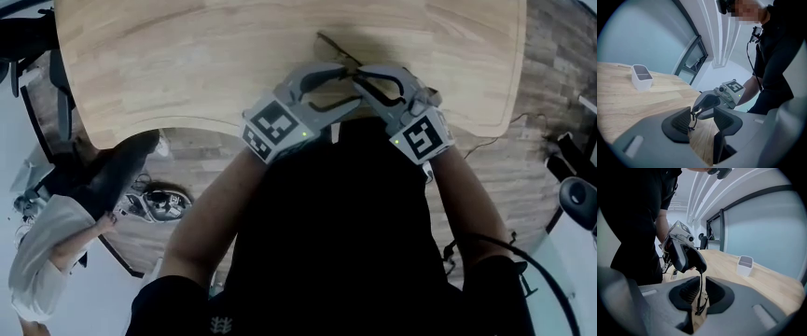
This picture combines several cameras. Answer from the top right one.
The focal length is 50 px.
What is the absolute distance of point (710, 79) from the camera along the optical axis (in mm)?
2793

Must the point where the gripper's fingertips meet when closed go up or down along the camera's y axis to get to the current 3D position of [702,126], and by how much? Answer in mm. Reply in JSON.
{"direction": "down", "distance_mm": 156}

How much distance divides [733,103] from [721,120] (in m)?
0.104

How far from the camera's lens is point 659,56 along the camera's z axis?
0.635 metres

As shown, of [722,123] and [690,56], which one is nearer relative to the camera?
[722,123]

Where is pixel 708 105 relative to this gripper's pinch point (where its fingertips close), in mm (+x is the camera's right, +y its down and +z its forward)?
(17, 30, 64)

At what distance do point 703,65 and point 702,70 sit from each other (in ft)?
0.739

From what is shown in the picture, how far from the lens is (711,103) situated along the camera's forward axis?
0.175 meters

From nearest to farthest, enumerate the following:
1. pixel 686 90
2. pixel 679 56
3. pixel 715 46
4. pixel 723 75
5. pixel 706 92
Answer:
pixel 706 92
pixel 686 90
pixel 679 56
pixel 715 46
pixel 723 75

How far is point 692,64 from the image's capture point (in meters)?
1.905

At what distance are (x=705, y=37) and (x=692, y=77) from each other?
1.445 meters

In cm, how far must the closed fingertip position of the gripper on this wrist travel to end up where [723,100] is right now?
8.0

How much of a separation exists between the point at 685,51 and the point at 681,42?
23.6 cm

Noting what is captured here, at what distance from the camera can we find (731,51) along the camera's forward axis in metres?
1.238

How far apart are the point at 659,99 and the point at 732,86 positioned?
1.102ft

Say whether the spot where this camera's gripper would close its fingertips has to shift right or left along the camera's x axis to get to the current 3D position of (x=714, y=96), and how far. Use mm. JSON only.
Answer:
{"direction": "right", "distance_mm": 39}

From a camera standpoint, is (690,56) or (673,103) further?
(690,56)

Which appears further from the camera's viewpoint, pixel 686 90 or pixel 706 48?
pixel 706 48

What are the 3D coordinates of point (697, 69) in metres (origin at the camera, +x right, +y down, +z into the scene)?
(-0.169, -0.572, 1.992)

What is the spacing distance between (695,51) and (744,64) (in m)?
2.842

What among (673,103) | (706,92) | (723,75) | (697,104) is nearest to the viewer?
(697,104)

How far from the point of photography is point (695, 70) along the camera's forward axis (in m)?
2.016

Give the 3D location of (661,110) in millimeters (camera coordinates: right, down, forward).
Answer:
(-170, 114, 158)

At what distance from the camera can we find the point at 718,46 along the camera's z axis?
4.442 ft

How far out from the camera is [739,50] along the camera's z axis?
2.346 metres

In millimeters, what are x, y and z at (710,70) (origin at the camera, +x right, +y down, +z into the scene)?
(485, -701, 2691)

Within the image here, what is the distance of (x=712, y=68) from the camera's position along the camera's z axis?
273.2 centimetres
